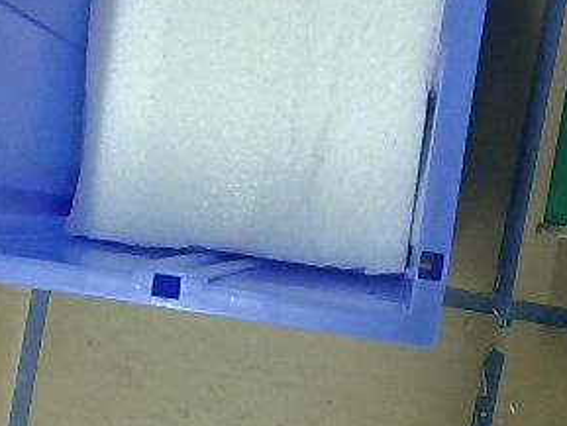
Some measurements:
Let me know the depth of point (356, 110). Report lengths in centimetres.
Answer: 43.5 cm
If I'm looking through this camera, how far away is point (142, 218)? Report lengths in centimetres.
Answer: 44.6 cm
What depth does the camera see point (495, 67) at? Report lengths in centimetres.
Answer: 45.8 cm
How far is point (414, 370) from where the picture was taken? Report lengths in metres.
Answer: 0.460 m
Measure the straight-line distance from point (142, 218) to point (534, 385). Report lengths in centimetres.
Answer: 21.3 cm
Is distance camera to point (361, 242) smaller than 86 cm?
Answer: yes
